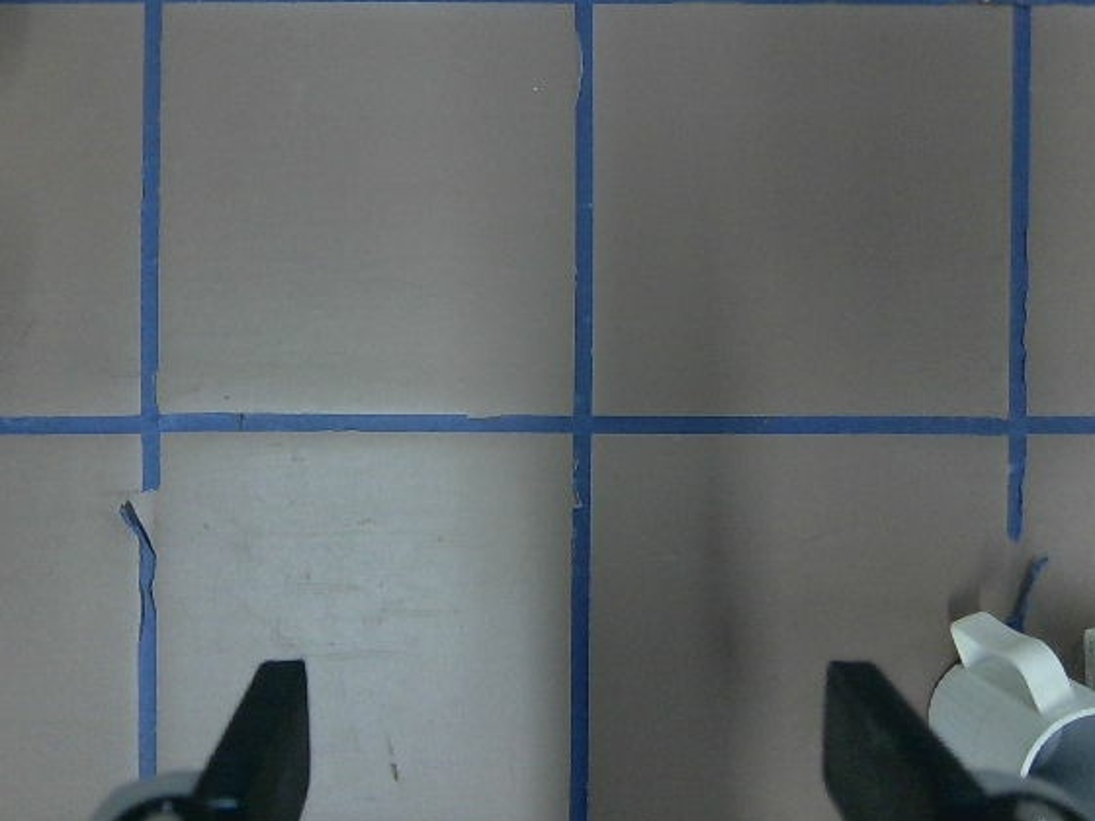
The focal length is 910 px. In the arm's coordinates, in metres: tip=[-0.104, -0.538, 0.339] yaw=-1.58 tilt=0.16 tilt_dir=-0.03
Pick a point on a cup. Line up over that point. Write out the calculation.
Cup: pixel (1007, 710)
Going straight down, the gripper lands at: (517, 495)
Gap right in the image: about 0.231 m
Gap up in the image: about -0.101 m
Image right, in the arm's axes = (cos(yaw), sin(yaw)) = (cos(-1.58), sin(-1.58)) = (-0.009, -1.000)
Image up, in the arm's axes = (-sin(yaw), cos(yaw)) = (1.000, -0.009)
Move = gap right * image right + gap up * image up = 0.231 * (-0.009, -1.000) + (-0.101) * (1.000, -0.009) = (-0.103, -0.230) m
Target = tip + move = (-0.104, -0.538) + (-0.103, -0.230) = (-0.207, -0.768) m
Length of the move = sqrt((-0.103)^2 + (-0.230)^2) = 0.252 m
Lined up before moving (within 0.02 m)? 0.252 >= 0.02, so no
